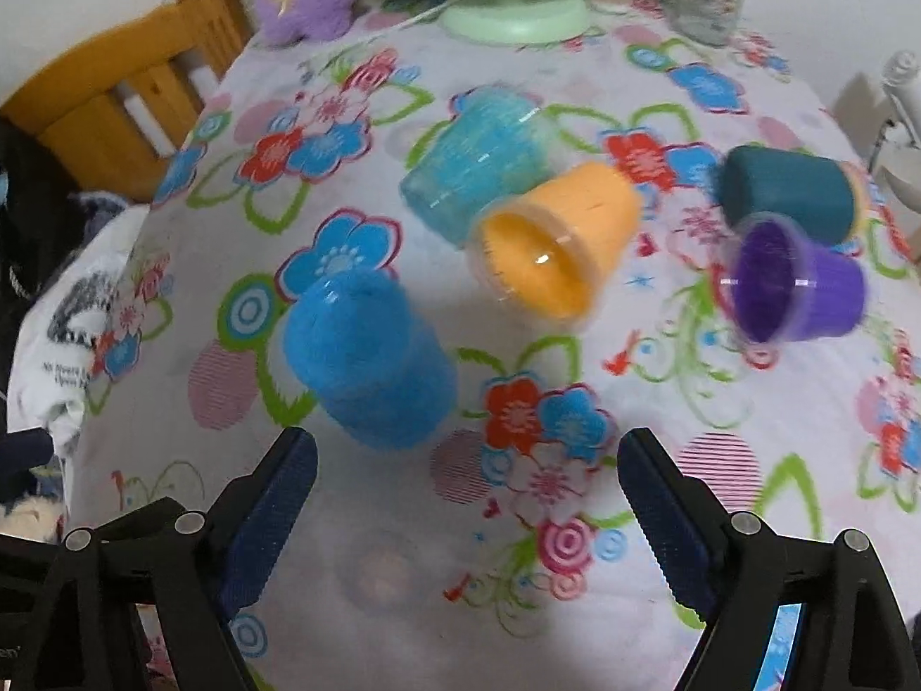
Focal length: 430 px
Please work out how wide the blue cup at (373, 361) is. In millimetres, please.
50

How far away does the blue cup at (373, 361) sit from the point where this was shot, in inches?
5.9

